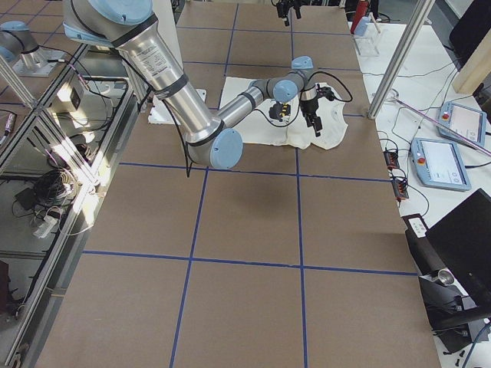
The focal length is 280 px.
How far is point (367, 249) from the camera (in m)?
1.041
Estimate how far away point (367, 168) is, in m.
1.260
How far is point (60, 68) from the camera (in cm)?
171.2
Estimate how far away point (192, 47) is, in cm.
181.1
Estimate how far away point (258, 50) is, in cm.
178.8
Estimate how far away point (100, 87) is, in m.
2.772
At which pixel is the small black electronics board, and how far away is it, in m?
(391, 157), 1.373 m
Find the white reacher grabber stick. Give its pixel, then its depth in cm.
(393, 94), 170.9 cm
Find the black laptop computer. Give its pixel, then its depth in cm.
(461, 241), 87.0 cm
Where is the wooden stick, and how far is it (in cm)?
(370, 14), 193.6 cm
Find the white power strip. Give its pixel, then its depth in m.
(48, 222), 1.844 m
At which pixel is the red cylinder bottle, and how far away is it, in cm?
(361, 11), 197.2 cm
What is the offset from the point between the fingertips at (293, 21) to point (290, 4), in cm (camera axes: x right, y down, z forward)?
-2.2, -4.7, -5.1
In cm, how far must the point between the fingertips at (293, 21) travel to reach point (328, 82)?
43.5
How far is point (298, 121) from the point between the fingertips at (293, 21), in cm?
45.6
